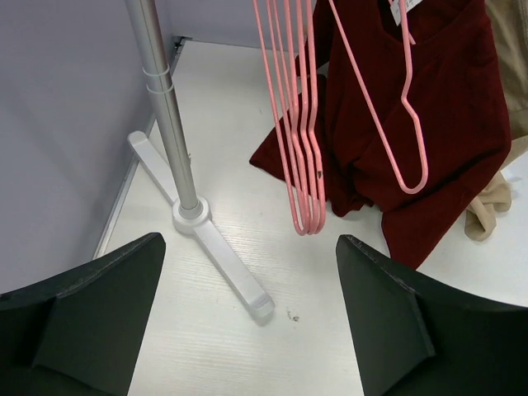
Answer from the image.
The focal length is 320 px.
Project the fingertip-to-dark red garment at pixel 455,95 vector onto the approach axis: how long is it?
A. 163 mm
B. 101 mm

A

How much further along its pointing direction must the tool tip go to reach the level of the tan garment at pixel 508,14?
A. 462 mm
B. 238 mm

B

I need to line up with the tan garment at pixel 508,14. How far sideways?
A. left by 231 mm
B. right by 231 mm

B

